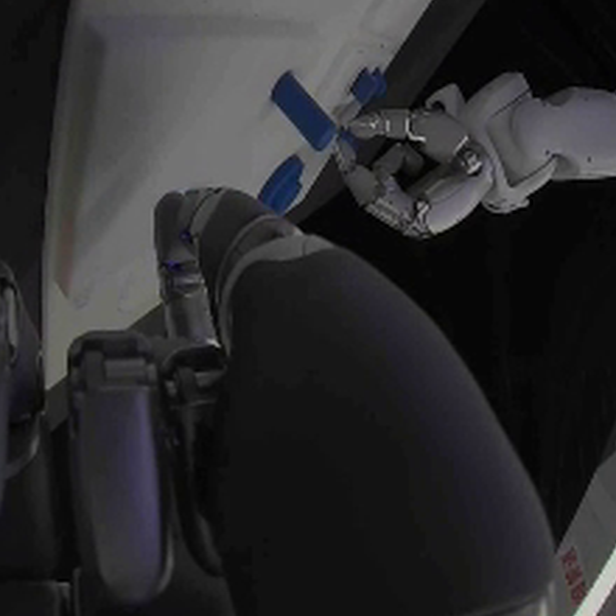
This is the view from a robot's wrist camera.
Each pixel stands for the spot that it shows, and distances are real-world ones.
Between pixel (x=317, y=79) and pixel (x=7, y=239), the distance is 215 mm.
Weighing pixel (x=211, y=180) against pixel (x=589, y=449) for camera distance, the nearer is pixel (x=211, y=180).
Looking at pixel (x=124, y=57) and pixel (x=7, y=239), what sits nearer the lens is pixel (x=124, y=57).
